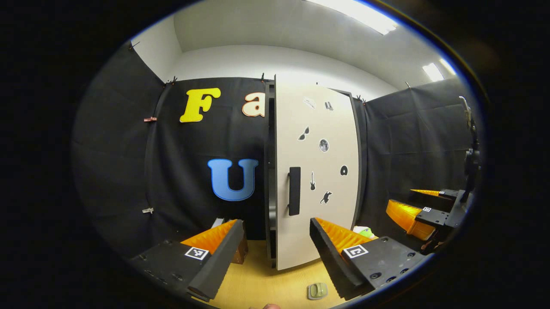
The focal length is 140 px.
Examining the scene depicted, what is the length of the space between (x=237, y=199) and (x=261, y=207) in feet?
0.552

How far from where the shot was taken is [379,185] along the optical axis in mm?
952

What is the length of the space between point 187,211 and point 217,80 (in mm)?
1128

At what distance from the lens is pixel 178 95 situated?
2.564ft

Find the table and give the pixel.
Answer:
(266, 287)

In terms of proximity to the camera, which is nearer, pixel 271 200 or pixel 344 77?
pixel 271 200

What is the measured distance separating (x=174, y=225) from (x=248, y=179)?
27.45 inches

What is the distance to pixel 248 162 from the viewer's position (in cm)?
87.2

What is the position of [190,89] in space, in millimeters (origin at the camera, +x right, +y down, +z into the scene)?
(-648, -593, 811)

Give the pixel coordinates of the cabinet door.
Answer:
(318,176)

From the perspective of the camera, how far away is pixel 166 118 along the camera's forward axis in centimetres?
74.3

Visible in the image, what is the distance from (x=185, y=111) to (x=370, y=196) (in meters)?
1.686

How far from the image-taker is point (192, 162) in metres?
0.788

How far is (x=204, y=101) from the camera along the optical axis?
0.829 meters

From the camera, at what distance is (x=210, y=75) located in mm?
876

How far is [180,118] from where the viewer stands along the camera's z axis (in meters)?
0.780

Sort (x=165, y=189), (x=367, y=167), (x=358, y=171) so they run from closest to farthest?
(x=358, y=171)
(x=165, y=189)
(x=367, y=167)

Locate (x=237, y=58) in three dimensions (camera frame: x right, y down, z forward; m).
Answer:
(-0.344, -1.046, 0.944)

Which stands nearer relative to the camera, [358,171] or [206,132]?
[358,171]
